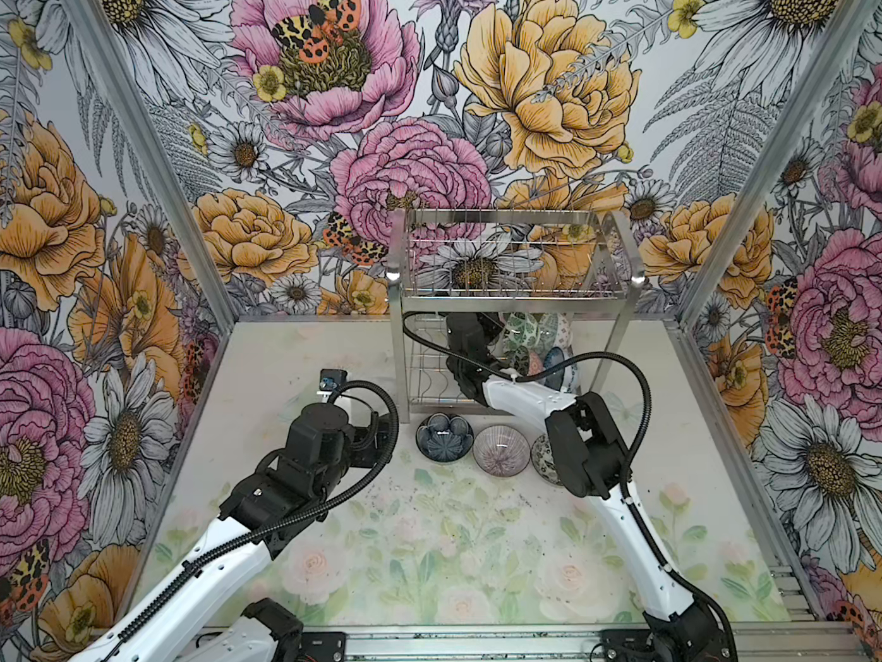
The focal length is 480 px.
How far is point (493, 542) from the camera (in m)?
0.875
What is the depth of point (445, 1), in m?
0.763
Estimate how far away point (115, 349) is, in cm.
82.7
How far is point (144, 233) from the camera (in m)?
0.909
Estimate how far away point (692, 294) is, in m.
1.208
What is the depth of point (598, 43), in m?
0.810
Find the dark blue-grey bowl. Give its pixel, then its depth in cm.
(442, 437), 99.4 cm
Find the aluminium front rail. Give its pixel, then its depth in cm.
(478, 657), 76.7 cm
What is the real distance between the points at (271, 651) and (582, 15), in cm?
105.4
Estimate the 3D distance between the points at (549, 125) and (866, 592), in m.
0.961
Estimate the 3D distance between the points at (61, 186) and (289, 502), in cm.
59.8
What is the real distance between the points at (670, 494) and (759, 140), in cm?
71.1
